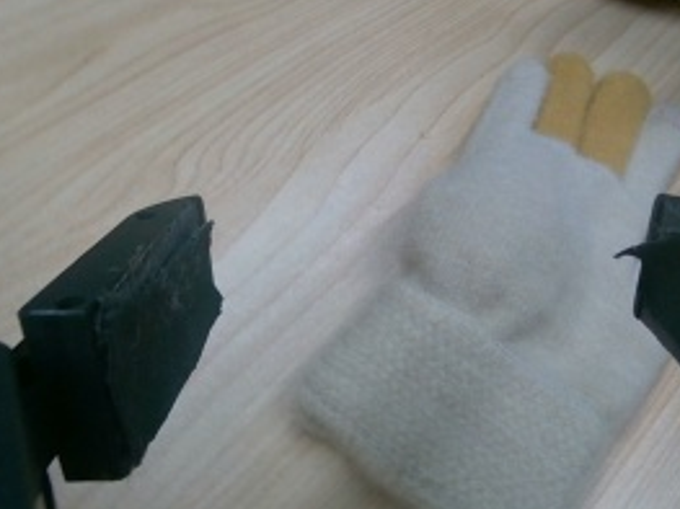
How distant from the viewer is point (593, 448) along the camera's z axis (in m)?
0.150

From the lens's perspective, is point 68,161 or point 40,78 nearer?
point 68,161

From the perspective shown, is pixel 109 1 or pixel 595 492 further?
pixel 109 1

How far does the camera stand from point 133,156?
209 millimetres

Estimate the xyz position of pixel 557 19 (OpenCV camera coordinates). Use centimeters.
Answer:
(10.6, -11.4, 26.1)

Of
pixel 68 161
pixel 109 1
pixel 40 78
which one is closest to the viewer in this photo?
pixel 68 161

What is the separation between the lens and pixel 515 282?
0.158 m

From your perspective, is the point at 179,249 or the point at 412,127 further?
the point at 412,127

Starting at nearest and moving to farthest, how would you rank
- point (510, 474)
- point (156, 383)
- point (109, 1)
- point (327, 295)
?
1. point (156, 383)
2. point (510, 474)
3. point (327, 295)
4. point (109, 1)

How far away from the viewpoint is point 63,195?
199 mm

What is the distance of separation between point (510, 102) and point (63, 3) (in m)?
0.200

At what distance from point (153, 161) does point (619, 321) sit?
0.167 meters

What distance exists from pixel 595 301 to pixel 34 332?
0.151 meters

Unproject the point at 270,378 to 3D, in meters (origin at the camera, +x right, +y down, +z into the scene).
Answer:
(-0.020, 0.036, 0.165)

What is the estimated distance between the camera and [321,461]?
0.502ft

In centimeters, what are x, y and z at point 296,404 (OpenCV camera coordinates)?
(-1.2, 4.2, 16.1)

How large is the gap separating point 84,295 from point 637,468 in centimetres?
15.0

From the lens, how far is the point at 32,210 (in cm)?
19.5

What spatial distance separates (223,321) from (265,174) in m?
0.059

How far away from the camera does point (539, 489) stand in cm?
14.1

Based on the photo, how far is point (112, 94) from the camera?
22.5cm

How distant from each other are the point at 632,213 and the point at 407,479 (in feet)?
0.392

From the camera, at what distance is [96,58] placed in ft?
0.777
